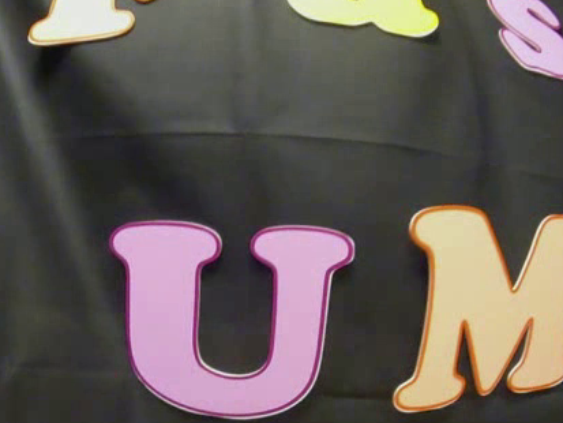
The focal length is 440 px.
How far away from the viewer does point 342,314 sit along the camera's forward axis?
502 millimetres

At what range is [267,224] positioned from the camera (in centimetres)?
51.0

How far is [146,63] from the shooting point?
0.535 meters

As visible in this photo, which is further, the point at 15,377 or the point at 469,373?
the point at 469,373

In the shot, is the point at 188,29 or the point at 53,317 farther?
the point at 188,29

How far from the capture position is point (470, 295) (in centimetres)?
50.6

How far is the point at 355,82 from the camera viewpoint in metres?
0.536

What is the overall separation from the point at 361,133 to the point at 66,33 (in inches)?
17.40

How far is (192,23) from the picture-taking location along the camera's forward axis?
55.3 cm

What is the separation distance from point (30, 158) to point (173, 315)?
299 millimetres

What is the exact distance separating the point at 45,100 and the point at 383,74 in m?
0.450

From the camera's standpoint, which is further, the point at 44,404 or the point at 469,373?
the point at 469,373

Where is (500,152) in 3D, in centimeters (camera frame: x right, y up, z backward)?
(30.9, 10.5, -54.8)

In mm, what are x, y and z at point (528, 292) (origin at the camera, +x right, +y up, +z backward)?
(345, -100, -520)

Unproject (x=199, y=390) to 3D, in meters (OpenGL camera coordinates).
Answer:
(-0.092, -0.245, -0.477)

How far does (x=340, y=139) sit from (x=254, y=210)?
0.144 meters

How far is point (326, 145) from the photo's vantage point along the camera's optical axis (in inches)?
20.51

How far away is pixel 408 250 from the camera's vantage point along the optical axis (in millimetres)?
513

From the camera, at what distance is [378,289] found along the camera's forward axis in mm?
507

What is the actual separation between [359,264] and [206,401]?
265 millimetres

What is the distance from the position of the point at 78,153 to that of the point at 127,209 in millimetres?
109
